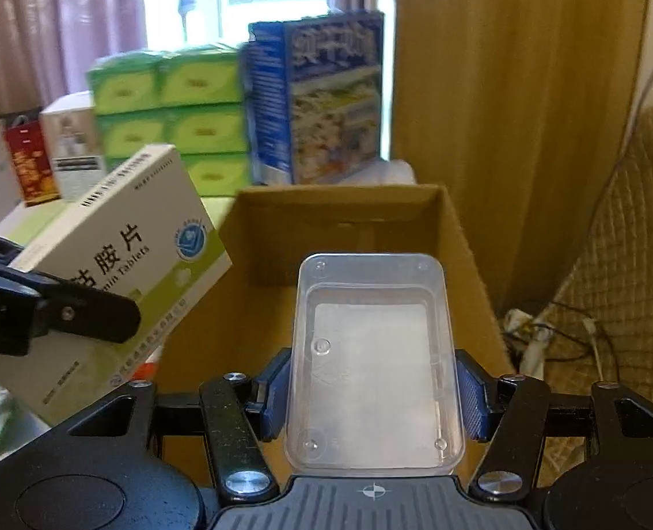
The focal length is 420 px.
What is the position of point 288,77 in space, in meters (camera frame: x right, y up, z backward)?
(-0.057, 0.256, -0.555)

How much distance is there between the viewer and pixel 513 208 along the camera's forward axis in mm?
837

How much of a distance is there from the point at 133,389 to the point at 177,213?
11.6cm

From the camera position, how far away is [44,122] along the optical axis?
2.054 feet

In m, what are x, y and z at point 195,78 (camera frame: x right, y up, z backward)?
(-0.197, 0.270, -0.572)

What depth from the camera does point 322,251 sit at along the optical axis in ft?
1.546

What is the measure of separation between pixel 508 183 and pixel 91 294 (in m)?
0.817

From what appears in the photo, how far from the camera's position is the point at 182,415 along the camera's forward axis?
0.289 ft

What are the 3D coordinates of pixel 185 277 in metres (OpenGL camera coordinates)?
(-0.067, -0.006, -0.199)

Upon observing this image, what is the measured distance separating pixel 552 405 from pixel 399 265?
8.5cm

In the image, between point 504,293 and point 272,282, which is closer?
point 272,282

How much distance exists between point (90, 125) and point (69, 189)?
0.149 meters

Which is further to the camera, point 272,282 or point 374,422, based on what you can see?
point 272,282

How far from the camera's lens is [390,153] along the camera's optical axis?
779 millimetres

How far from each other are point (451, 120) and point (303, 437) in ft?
2.392

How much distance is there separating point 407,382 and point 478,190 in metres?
0.766

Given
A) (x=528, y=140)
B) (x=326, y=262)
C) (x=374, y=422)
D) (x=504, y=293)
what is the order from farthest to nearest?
(x=504, y=293), (x=528, y=140), (x=326, y=262), (x=374, y=422)

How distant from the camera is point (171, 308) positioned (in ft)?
0.642

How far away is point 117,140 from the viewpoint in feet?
2.110

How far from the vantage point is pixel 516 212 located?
0.842m

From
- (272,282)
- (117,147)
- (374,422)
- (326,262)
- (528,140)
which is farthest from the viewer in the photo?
(528,140)

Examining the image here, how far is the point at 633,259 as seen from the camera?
62.2cm

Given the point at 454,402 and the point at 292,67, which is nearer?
the point at 454,402
